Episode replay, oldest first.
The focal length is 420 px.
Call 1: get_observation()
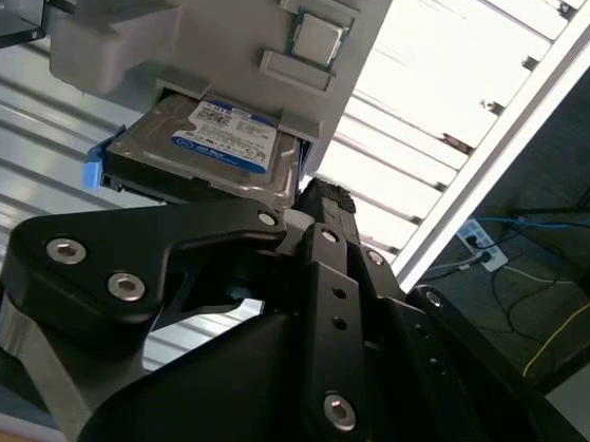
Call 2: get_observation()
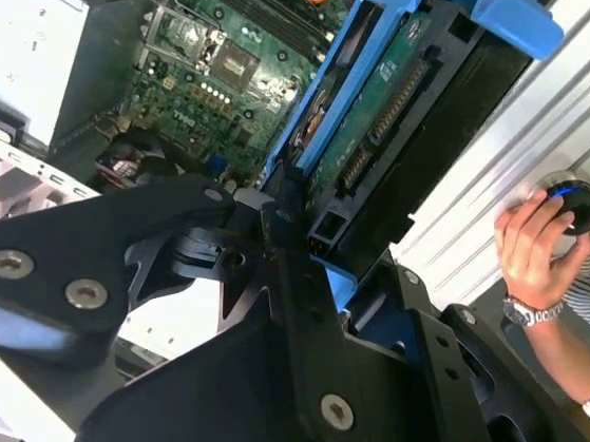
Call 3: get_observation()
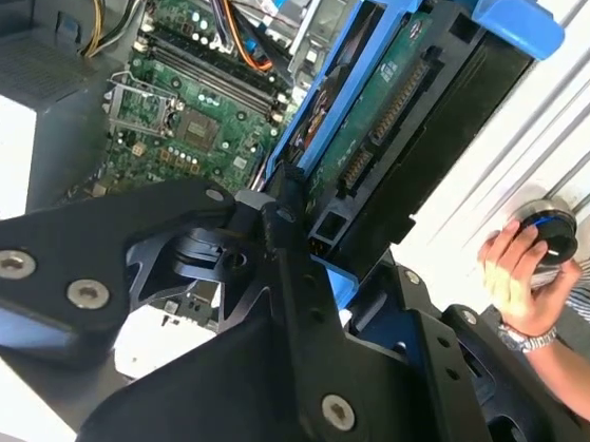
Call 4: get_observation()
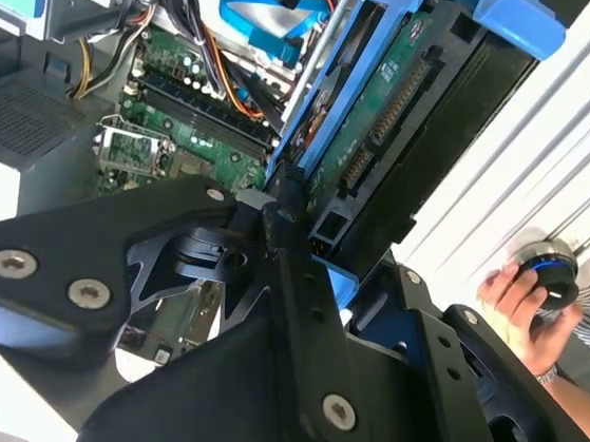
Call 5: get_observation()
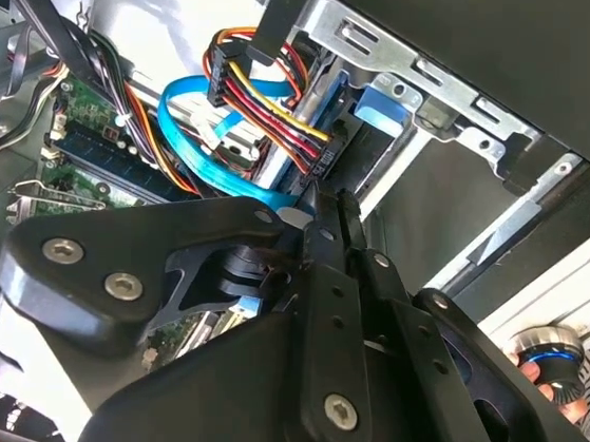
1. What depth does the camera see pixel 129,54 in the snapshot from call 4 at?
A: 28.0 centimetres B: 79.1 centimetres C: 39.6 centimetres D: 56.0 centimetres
C
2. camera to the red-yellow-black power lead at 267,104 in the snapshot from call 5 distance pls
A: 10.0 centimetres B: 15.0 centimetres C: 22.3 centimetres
B
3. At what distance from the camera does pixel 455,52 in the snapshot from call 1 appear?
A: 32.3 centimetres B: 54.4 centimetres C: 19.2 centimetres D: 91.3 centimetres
A
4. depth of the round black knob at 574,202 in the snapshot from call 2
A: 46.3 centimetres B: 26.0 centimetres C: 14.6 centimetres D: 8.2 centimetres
A
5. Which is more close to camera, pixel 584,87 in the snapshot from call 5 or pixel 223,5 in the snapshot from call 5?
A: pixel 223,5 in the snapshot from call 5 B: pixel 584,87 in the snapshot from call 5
B
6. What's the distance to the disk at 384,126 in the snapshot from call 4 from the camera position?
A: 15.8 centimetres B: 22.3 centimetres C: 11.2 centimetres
C
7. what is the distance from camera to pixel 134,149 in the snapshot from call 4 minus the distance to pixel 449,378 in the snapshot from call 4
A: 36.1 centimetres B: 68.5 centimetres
A
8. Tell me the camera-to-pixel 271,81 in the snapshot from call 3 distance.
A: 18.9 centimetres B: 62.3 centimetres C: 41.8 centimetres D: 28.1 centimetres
C
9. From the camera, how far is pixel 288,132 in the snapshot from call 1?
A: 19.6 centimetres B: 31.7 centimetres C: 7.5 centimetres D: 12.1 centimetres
B
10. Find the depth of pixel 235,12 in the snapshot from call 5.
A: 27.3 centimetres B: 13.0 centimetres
A
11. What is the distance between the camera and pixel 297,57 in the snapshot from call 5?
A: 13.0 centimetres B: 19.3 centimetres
B
